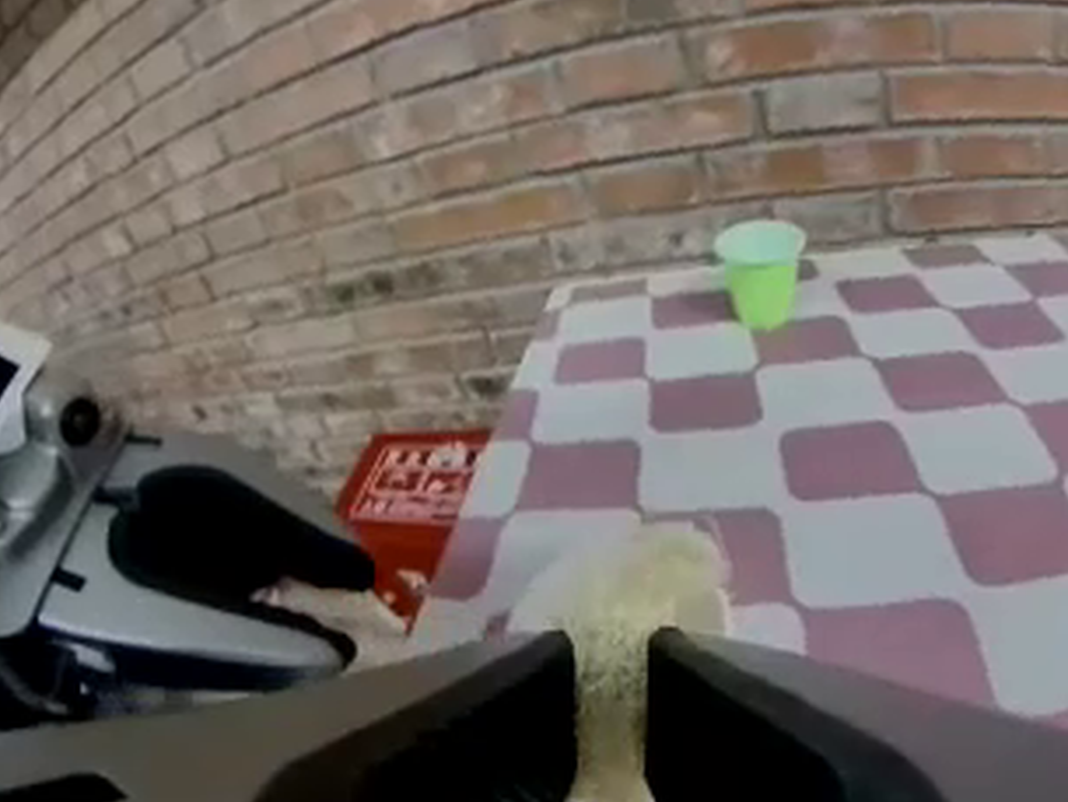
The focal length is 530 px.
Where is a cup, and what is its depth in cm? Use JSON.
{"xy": [758, 253], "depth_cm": 44.1}
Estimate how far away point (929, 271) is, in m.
0.491
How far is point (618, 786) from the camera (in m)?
0.105
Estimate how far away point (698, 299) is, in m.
0.538
